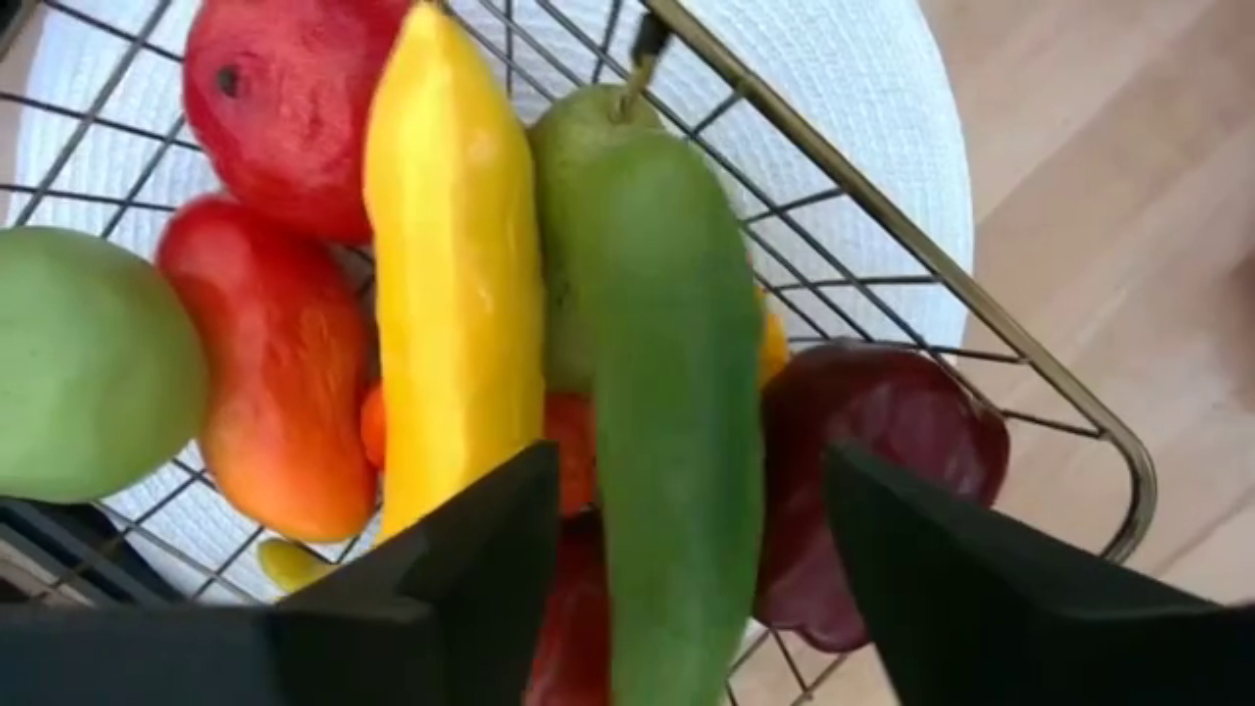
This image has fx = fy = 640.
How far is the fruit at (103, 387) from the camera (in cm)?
16.3
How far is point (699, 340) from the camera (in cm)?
12.7
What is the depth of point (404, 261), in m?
0.13
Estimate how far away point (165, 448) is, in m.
0.17
